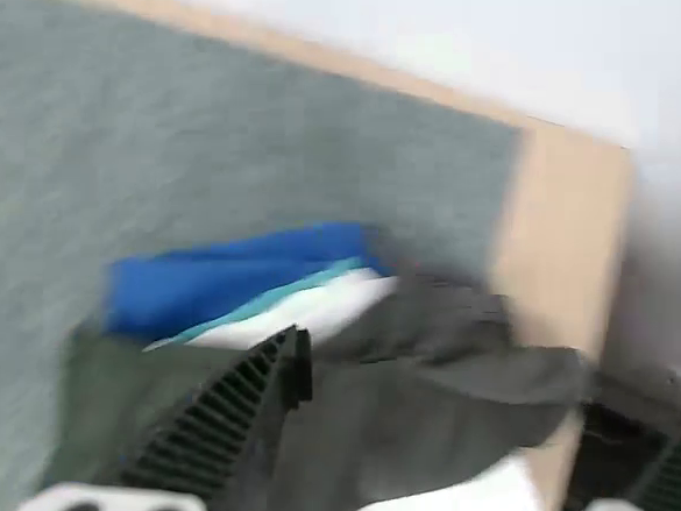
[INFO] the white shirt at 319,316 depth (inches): 12
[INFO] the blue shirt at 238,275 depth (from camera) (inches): 12
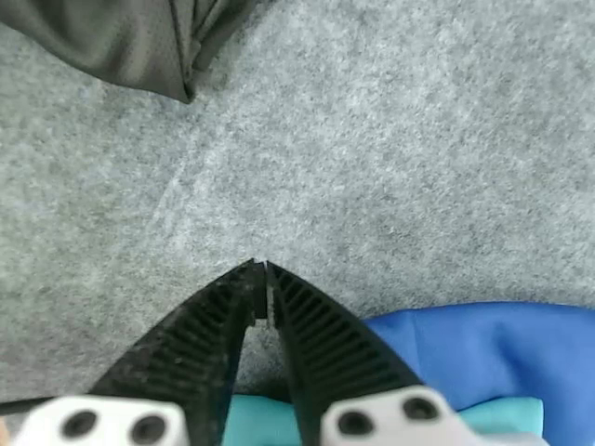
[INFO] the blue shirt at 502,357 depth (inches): 7
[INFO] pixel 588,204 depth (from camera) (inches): 7
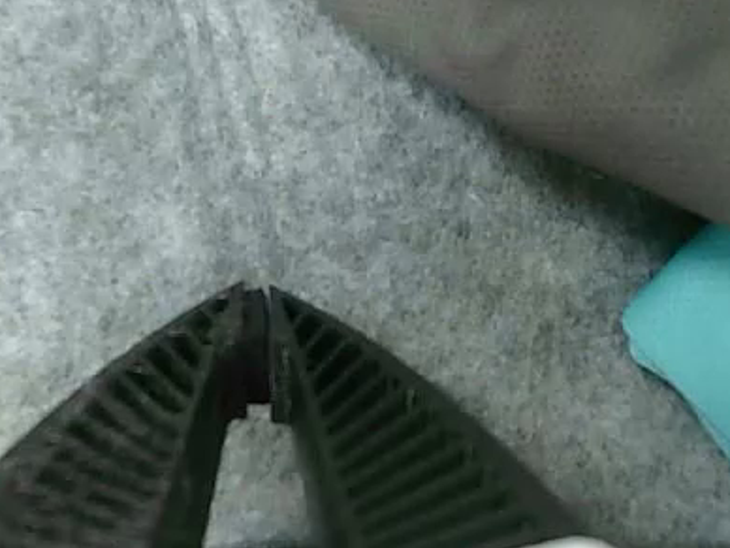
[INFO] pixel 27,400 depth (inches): 6
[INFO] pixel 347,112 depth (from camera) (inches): 6
